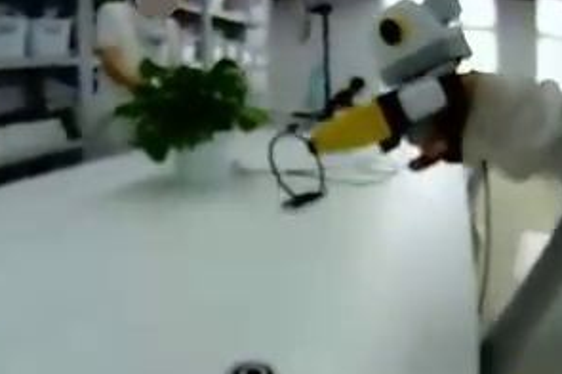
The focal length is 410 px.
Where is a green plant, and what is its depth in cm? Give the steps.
Pixel: (183, 103)
Edges: (128, 119), (245, 78)
Apparent size = sqrt((245 - 128)^2 + (119 - 78)^2) = 124 px
True size: about 28.2 cm
Distance = focal length * true size / apparent size = 410 * 28.2 / 124 = 93.2 cm
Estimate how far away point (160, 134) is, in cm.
87.9
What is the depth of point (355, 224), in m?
0.67
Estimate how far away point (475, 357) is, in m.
0.31
